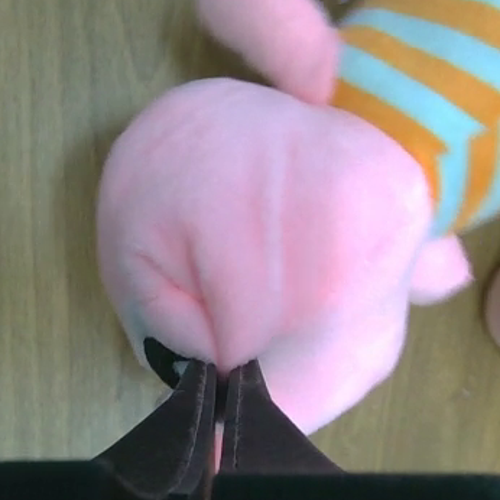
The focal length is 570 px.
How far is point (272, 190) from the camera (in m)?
0.134
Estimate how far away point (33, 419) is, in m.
0.205
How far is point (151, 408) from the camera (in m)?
0.220
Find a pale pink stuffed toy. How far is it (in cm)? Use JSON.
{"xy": [263, 234], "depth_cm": 13.1}
